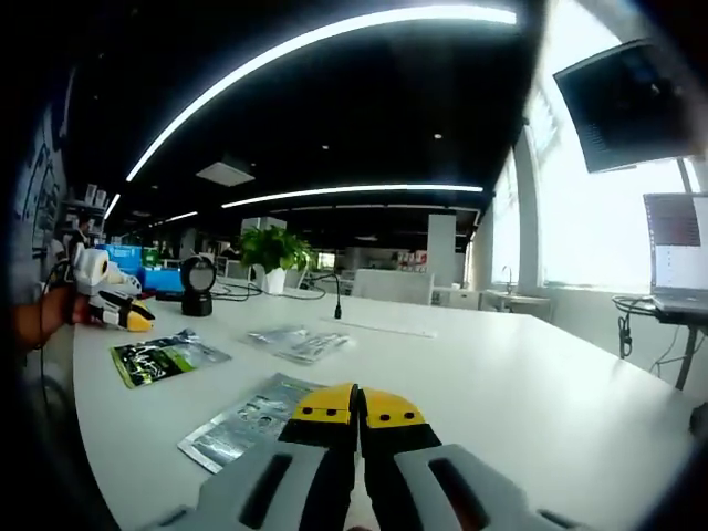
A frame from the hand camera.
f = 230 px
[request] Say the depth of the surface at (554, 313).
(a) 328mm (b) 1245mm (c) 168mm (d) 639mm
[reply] (b)
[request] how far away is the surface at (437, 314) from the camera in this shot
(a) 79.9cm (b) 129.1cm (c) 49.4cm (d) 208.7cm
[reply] (a)
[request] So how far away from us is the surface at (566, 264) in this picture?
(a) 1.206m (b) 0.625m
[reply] (a)
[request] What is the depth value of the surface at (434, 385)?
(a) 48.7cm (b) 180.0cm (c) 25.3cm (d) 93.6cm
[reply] (c)
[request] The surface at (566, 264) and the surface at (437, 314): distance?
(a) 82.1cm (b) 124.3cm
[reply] (b)
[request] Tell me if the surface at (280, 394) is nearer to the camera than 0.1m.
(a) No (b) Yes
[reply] (a)
